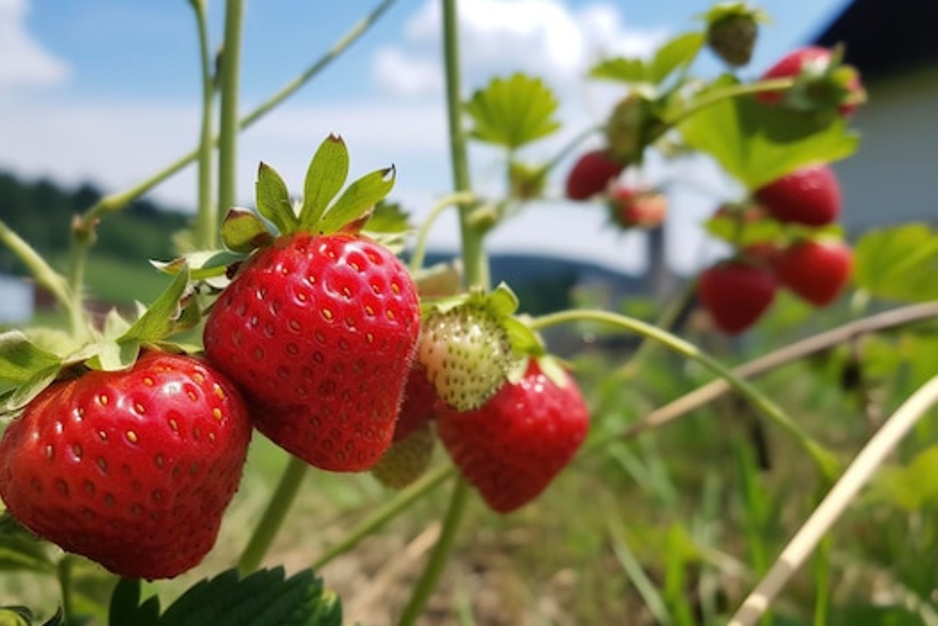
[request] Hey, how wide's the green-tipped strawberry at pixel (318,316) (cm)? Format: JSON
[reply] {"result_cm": 3.3}
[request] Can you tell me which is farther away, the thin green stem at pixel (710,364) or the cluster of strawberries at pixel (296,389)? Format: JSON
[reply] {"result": "thin green stem"}
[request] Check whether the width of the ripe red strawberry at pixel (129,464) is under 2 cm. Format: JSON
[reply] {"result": false}
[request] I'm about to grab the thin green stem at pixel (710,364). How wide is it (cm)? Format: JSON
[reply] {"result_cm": 0.2}
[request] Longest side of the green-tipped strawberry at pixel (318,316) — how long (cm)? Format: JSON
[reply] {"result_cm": 5.0}
